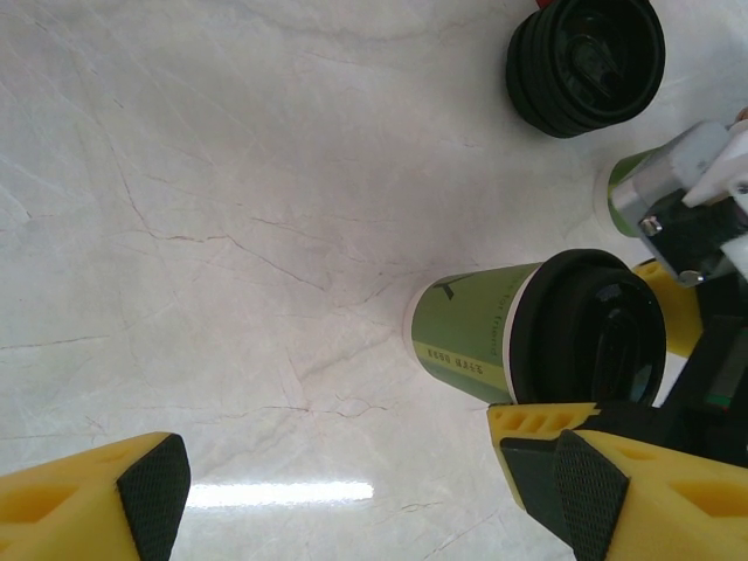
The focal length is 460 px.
Ignoring sideways offset, the black lid seen at [588, 330] is ahead of the fingertips along the gripper's axis by 0.09 m.
The left-right offset of the black lid seen at [588, 330] with respect to the end effector is 0.09 m to the right.
